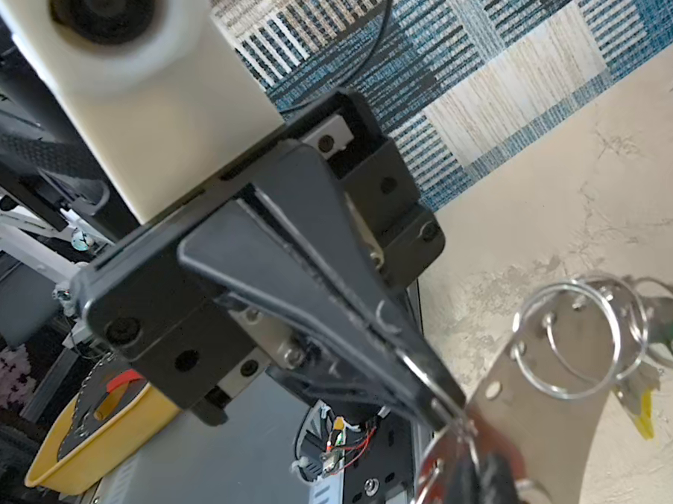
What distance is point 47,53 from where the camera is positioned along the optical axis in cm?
11.7

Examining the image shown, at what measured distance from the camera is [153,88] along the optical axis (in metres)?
0.148

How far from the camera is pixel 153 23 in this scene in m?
0.124

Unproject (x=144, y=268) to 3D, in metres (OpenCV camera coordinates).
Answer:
(-0.047, 0.003, 0.154)

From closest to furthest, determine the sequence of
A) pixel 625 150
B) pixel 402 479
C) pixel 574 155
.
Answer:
pixel 402 479 < pixel 625 150 < pixel 574 155

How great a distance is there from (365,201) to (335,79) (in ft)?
1.769

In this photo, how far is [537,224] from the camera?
523 millimetres

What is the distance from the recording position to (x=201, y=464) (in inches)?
28.26

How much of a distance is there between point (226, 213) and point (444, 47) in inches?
22.66

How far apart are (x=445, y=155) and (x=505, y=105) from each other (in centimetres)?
11.4

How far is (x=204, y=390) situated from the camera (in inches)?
7.16

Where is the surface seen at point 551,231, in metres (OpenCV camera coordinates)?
(0.227, -0.018, 0.499)

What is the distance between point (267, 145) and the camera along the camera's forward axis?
0.573ft

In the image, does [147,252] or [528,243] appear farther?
[528,243]

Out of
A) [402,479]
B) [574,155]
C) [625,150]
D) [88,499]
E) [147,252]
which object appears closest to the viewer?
[147,252]

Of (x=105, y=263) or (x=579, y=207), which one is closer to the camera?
(x=105, y=263)

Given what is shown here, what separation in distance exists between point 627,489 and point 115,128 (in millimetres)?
338

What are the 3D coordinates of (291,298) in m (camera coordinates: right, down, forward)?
(-0.009, 0.010, 0.133)

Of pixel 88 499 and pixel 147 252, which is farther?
pixel 88 499

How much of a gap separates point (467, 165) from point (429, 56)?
6.59 inches

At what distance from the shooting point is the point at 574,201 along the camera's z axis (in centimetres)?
50.0

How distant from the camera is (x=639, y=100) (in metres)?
0.518

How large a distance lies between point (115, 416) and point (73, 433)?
0.451 feet
